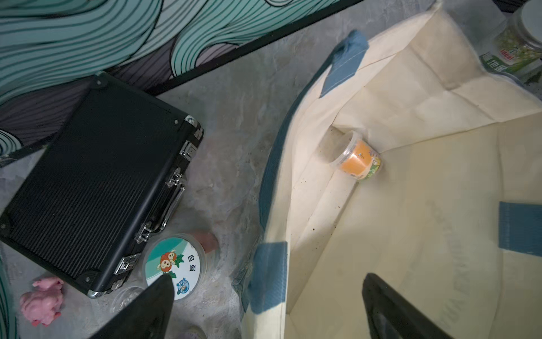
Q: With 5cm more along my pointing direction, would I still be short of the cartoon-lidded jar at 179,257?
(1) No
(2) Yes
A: 2
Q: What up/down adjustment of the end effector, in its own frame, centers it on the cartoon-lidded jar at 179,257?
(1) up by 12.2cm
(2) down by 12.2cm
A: 2
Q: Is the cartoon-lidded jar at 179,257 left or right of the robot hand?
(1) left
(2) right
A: 1
